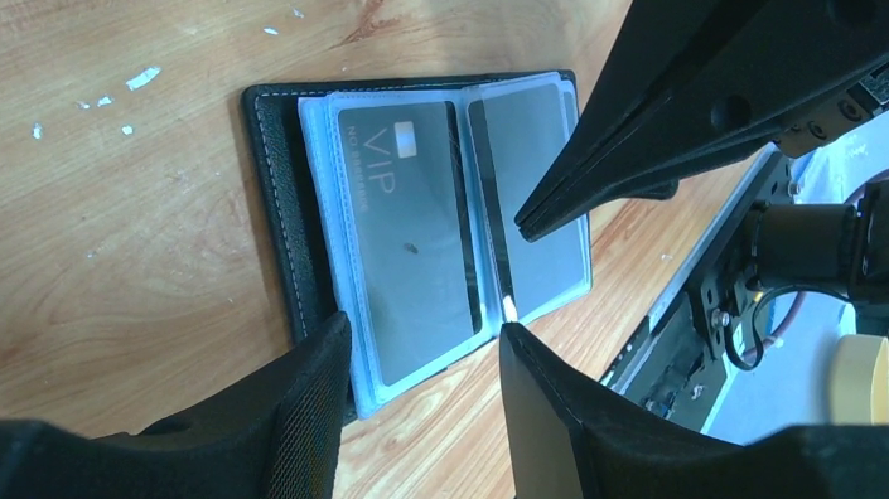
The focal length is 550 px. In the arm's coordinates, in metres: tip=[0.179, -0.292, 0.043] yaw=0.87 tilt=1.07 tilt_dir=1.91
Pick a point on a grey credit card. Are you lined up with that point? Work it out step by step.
Grey credit card: pixel (399, 137)
Spot straight below the gripper: (375, 318)
Offset right in the picture ≈ 0.008 m
Offset up in the picture ≈ 0.056 m
Picture right, in the arm's axes = (cos(yaw), sin(yaw)) = (cos(0.87), sin(0.87)) = (0.645, 0.764)
Picture up, in the arm's axes = (-sin(yaw), cos(yaw)) = (-0.764, 0.645)
Move = offset right × picture right + offset up × picture up = 0.008 × (0.645, 0.764) + 0.056 × (-0.764, 0.645) = (-0.038, 0.042) m
New position = tip + move = (0.179, -0.292) + (-0.038, 0.042) = (0.141, -0.250) m
Length of the move = √((-0.038)² + 0.042²) = 0.057 m
Lined up (within 0.02 m)? 0.057 ≥ 0.02, so no
